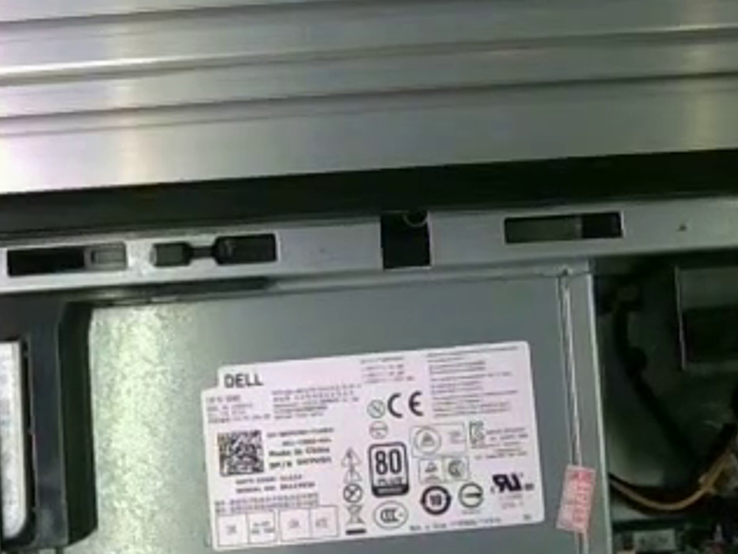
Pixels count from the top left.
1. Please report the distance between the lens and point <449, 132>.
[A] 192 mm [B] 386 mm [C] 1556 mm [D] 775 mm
[B]
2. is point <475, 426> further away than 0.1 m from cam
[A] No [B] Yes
[B]
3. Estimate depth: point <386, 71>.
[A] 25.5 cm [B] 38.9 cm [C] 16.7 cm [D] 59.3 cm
[B]
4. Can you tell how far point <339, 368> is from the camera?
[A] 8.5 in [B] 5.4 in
[A]
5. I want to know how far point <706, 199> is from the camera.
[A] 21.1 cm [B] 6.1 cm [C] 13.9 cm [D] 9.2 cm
[A]
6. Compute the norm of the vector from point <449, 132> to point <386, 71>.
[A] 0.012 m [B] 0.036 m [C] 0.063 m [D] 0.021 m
[B]
